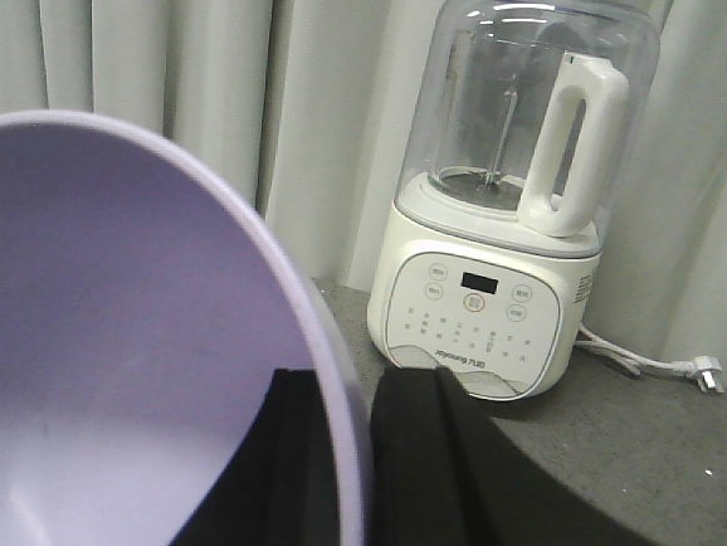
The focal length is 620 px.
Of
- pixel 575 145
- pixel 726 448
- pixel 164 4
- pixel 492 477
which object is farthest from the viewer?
pixel 164 4

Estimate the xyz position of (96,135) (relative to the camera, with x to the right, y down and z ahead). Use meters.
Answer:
(-0.048, -0.025, 0.112)

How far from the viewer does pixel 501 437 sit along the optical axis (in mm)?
91

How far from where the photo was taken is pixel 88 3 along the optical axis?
73.6cm

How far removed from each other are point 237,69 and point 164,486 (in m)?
0.631

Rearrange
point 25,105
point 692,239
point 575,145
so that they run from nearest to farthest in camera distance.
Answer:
point 575,145
point 692,239
point 25,105

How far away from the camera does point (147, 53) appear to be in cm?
74.0

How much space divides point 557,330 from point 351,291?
296mm

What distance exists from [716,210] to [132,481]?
66.9 centimetres

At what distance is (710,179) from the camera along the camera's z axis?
0.649 m

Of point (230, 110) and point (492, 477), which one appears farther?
point (230, 110)

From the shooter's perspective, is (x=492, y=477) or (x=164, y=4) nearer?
(x=492, y=477)

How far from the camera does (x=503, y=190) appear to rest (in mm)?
589

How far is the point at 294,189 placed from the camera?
749mm

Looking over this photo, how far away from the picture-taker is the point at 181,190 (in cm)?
12.3

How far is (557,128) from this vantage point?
1.736ft

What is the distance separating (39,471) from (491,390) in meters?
0.453

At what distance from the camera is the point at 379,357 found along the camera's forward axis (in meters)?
0.643

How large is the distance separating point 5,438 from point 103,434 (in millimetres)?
23

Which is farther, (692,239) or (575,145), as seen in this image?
(692,239)

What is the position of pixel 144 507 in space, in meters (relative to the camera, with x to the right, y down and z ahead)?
(-0.054, 0.058, 0.158)

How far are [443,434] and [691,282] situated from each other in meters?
0.684

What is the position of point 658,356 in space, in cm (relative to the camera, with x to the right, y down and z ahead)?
(32.9, 9.3, 70.9)
